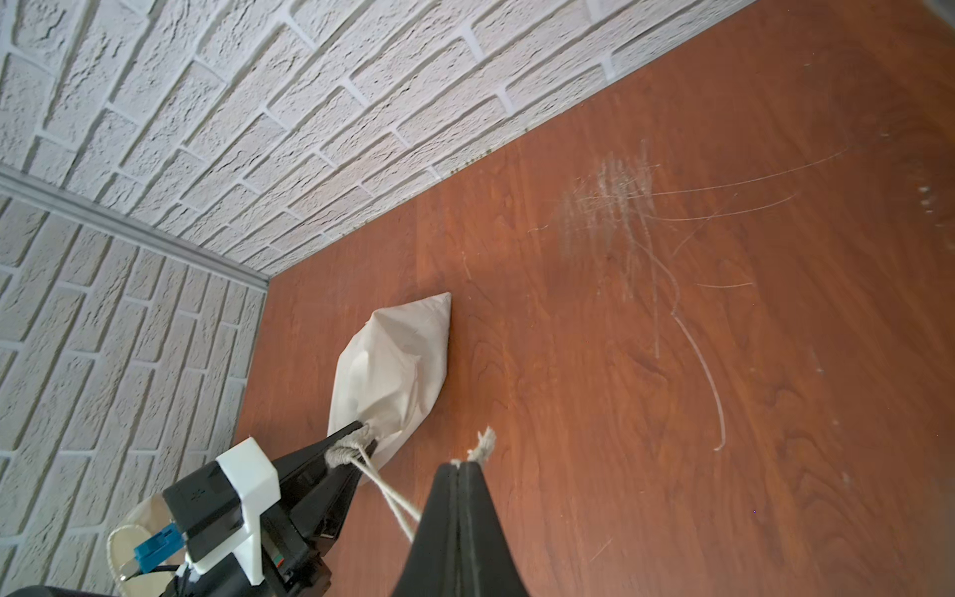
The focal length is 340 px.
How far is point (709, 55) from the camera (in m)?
0.401
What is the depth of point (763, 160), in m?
0.332
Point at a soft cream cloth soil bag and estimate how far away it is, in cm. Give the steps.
Position in the image: (393, 361)
Edges: (352, 337), (436, 397)
Span in the image = sqrt((436 - 352)**2 + (397 - 337)**2) = 103 px
Actual span ~ 11.9 cm
Distance = focal length * actual span / span in the image = 340 * 11.9 / 103 = 39.3 cm
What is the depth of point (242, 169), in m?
0.616
